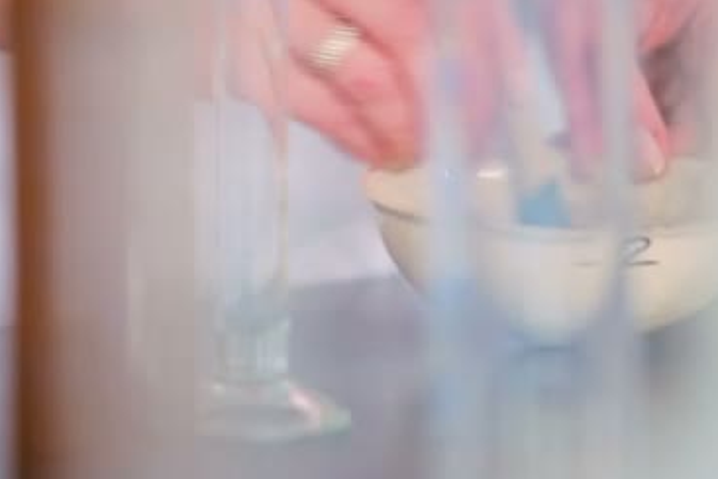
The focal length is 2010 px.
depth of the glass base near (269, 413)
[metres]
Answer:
0.856 m.
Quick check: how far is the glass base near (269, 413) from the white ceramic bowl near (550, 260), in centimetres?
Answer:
Approximately 16.9 cm.
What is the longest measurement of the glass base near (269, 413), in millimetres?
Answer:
Around 62 mm long.
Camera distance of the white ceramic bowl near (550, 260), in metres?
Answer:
The depth is 0.746 m.
